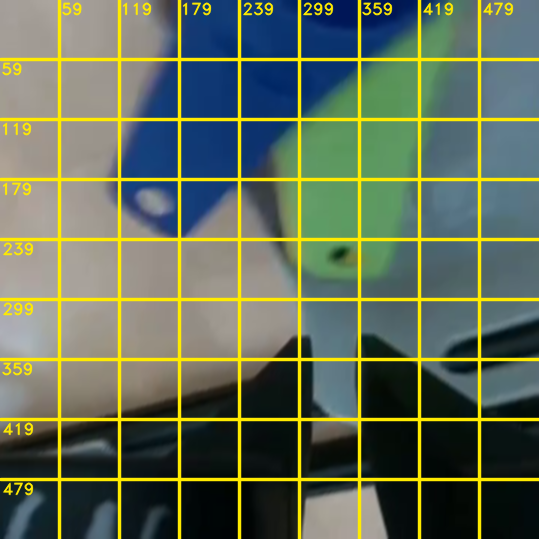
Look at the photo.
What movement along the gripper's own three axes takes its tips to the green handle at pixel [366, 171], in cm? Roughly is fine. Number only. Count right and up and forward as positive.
+1, +4, +4

